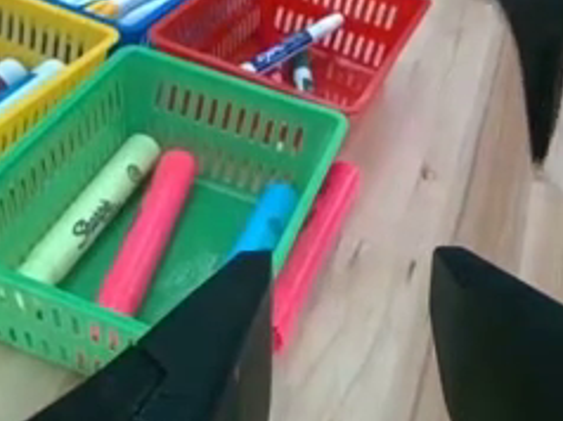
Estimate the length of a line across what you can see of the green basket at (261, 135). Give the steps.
Real size ≈ 15.6 cm
Edges: (0, 339), (273, 92)
Apparent size = √((273 − 0)² + (339 − 92)²) = 368 px
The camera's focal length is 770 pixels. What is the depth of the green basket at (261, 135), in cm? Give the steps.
Distance = focal length × real size / apparent size = 770 × 15.6 / 368 = 32.6 cm
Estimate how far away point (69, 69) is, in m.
0.338
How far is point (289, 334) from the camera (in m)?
0.315
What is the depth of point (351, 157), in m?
0.424
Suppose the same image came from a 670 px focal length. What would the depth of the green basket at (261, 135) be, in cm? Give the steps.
Distance = focal length × real size / apparent size = 670 × 15.6 / 368 = 28.4 cm
